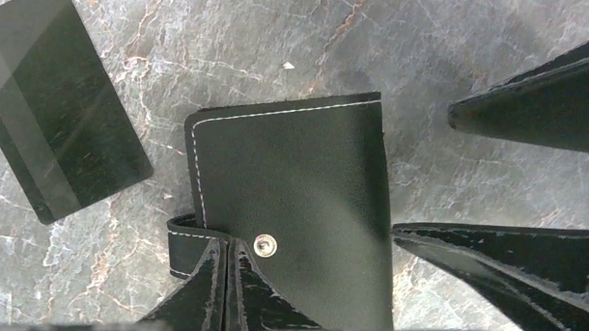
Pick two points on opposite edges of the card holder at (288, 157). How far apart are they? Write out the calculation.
Actual size ≈ 8.5 cm
Opposite edges: (178, 218), (388, 211)
Apparent size = √((388 - 178)² + (218 - 211)²) = 210 px
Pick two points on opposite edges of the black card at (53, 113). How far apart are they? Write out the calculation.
Actual size ≈ 8.5 cm
Opposite edges: (0, 6), (98, 201)
Apparent size = √((98 - 0)² + (201 - 6)²) = 218 px
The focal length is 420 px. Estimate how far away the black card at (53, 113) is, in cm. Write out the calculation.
Distance from the camera = focal length · actual size / apparent size = 420 · 8.5 / 218 = 16.4 cm
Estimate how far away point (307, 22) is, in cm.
16.3
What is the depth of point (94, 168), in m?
0.172
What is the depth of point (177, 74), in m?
0.166
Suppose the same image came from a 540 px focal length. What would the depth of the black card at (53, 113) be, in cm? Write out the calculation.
Distance from the camera = focal length · actual size / apparent size = 540 · 8.5 / 218 = 21.1 cm
